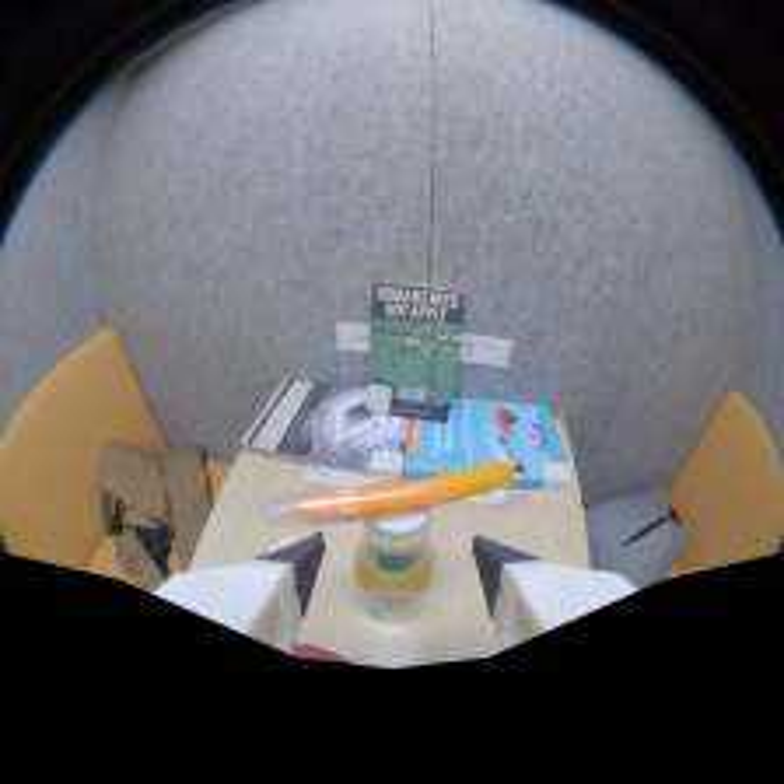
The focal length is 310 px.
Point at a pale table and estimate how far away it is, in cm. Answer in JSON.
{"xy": [547, 516], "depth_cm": 37.0}
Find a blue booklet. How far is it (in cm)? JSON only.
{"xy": [498, 439], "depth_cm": 46.5}
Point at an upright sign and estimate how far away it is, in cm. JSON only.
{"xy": [418, 348], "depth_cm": 47.0}
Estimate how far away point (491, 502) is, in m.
0.394
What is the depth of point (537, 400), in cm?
53.7
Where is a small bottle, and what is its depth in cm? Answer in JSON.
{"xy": [397, 568], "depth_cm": 17.9}
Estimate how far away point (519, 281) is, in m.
0.423
